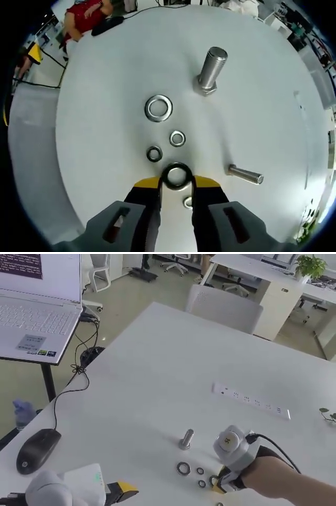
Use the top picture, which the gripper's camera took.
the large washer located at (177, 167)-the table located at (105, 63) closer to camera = large washer
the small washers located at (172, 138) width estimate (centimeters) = 2
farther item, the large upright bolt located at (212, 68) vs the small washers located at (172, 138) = small washers
